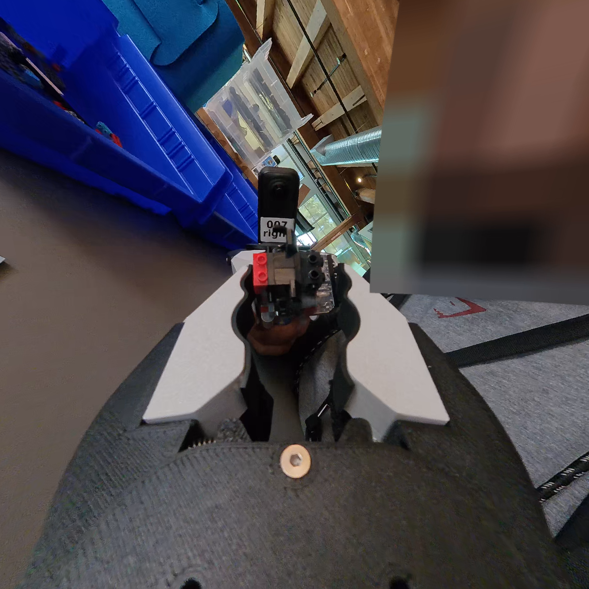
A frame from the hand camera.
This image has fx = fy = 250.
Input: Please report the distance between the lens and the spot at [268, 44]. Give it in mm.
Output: Estimated at 1331 mm.
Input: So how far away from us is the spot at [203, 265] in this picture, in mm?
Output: That's 334 mm.
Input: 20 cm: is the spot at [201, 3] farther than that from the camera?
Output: yes
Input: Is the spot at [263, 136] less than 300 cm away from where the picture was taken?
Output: yes
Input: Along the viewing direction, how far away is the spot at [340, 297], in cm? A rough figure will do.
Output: 13 cm.
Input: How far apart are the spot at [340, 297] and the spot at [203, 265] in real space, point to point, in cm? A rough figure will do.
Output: It's about 25 cm.
